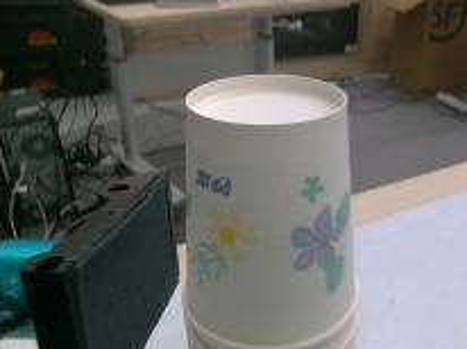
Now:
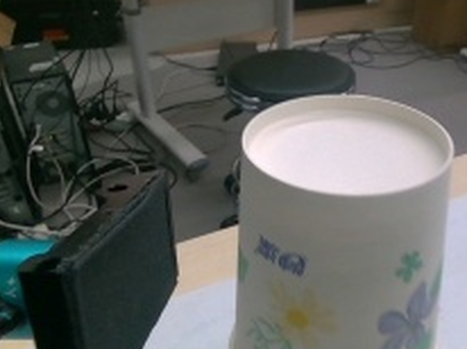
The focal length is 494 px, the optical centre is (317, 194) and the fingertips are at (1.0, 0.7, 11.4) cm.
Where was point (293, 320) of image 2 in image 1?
[224, 237]
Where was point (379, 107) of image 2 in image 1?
[300, 84]
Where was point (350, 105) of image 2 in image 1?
[278, 83]
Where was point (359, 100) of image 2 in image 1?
[285, 79]
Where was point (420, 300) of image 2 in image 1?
[326, 222]
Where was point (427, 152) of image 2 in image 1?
[329, 106]
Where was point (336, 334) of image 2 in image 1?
[258, 246]
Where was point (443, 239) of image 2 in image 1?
[343, 171]
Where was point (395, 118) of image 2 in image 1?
[310, 91]
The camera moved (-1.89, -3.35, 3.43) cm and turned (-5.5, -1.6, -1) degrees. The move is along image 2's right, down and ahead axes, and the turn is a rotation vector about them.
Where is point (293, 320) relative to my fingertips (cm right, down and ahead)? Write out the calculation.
Match in image 1: (224, 237)
Lens distortion: small
With the camera's turn undone = (224, 237) rotated by (5.5, 1.6, 1) degrees = (238, 188)
Disparity in y = 188 - 320 = -132 px
Pixels from centre = 188 - 194 = -6 px
Depth = (focal length * move down - pixels from centre * move ahead) / disparity = (494 * (-3.35) - (-6) * 3.43) / (-132) = (-1654.9 - (-20.58)) / (-132) = -1634.32 / (-132) = 12.4 cm
Right of the camera = (x - centre x) * depth / focal length = (293 - 317) * 12.4 / 494 = -0.6 cm
Down from the camera = (y - centre y) * depth / focal length = (320 - 194) * 12.4 / 494 = 3.2 cm
Offset = (right, down, depth) - fingertips = (-0.6, 3.2, 12.4) - (1.0, 0.7, 11.4) = (-1.6, 2.5, 1.0) cm
Would the fingertips close on that exact spot? no
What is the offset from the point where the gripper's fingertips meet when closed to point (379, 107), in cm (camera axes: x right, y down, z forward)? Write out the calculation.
Match in image 1: (300, 84)
Lens distortion: small
With the camera's turn undone = (300, 84) rotated by (5.5, 1.6, 1) degrees = (316, 33)
Disparity in y = 33 - 107 = -74 px
Pixels from centre = 33 - 194 = -161 px
Depth = (focal length * move down - pixels from centre * move ahead) / disparity = (494 * (-3.35) - (-161) * 3.43) / (-74) = (-1654.9 - (-552.23)) / (-74) = -1102.67 / (-74) = 14.9 cm
Right of the camera = (x - centre x) * depth / focal length = (379 - 317) * 14.9 / 494 = 1.9 cm
Down from the camera = (y - centre y) * depth / focal length = (107 - 194) * 14.9 / 494 = -2.6 cm
Offset = (right, down, depth) - fingertips = (1.9, -2.6, 14.9) - (1.0, 0.7, 11.4) = (0.9, -3.3, 3.5) cm
Would the fingertips close on that exact spot? no
